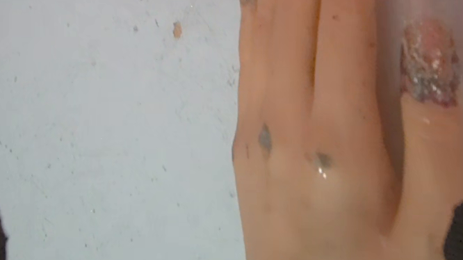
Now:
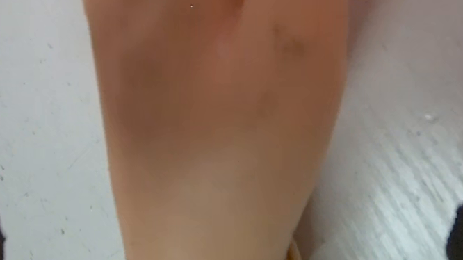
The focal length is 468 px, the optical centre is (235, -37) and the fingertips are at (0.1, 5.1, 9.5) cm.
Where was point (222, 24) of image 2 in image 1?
[382, 222]
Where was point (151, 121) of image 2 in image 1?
out of view
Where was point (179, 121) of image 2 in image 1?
out of view
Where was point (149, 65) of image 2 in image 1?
[326, 240]
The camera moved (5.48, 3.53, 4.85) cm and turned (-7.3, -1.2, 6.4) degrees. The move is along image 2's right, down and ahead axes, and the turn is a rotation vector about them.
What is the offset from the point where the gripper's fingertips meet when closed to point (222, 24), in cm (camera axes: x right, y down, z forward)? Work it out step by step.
In image 1: (382, 222)
Lens distortion: small
With the camera's turn undone = (382, 222) rotated by (7.3, 1.2, -6.4) degrees = (408, 133)
Shift in x = 408 - 222 = 186 px
Pixels from centre = 408 - 235 = 173 px
Depth = (focal length * move right - pixels from centre * move ahead) / shift = (468 * 5.48 - 173 * 4.85) / 186 = (2564.64 - 839.05) / 186 = 1725.59 / 186 = 9.3 cm
Right of the camera = (x - centre x) * depth / focal length = (222 - 235) * 9.3 / 468 = -0.3 cm
Down from the camera = (y - centre y) * depth / focal length = (24 - (-37)) * 9.3 / 468 = 1.2 cm
Offset = (right, down, depth) - fingertips = (-0.3, 1.2, 9.3) - (0.1, 5.1, 9.5) = (-0.4, -3.9, -0.2) cm
Would closing now pinch that exact spot? no
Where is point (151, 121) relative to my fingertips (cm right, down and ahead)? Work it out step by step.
In image 1: out of view, so can't triangulate
Depth by eye ≈ 10.4 cm
Right of the camera ≈ -1.9 cm
Down from the camera ≈ 3.3 cm
Offset = (right, down, depth) - fingertips = (-1.9, 3.3, 10.4) - (0.1, 5.1, 9.5) = (-2.0, -1.8, 0.9) cm
Would closing now pinch that exact spot? no
